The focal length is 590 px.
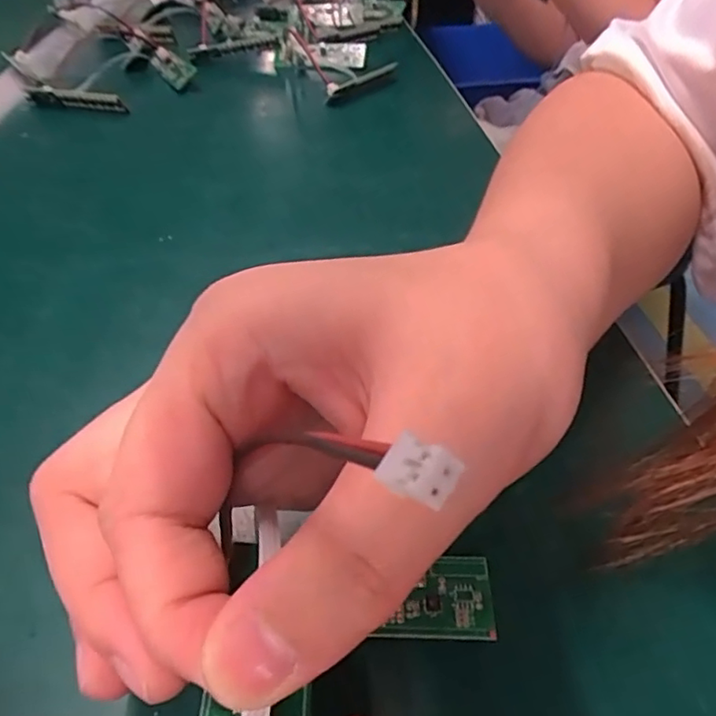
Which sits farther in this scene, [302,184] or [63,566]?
[302,184]

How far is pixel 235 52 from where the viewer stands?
0.546 meters

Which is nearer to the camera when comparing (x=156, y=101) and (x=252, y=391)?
(x=252, y=391)

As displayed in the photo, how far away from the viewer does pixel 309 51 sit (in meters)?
0.500

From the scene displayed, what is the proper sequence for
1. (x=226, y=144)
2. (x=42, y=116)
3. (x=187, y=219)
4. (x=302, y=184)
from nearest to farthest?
(x=187, y=219) → (x=302, y=184) → (x=226, y=144) → (x=42, y=116)

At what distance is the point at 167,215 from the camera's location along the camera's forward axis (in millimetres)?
319

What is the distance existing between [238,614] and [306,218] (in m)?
0.266

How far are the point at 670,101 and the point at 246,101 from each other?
1.102ft

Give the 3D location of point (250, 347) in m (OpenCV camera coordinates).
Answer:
(-0.018, -0.002, 0.101)

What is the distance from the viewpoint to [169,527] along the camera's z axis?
3.91 inches

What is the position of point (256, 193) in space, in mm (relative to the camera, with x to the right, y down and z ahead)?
(-60, -96, 345)

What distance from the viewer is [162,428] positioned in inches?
3.93

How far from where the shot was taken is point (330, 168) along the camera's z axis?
0.374 m

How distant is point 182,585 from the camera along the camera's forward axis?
96 millimetres

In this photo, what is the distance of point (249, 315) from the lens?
0.335 feet

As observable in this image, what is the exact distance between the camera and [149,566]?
0.316 feet

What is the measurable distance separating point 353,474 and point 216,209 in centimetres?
27.1

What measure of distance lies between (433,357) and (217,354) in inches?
1.45

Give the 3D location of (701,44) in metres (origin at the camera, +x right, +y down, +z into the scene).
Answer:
(0.131, -0.120, 0.226)

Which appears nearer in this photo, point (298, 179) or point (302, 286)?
point (302, 286)

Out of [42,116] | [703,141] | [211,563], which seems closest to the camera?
[211,563]

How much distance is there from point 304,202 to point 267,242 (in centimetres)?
4.6

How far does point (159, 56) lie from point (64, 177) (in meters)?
0.217
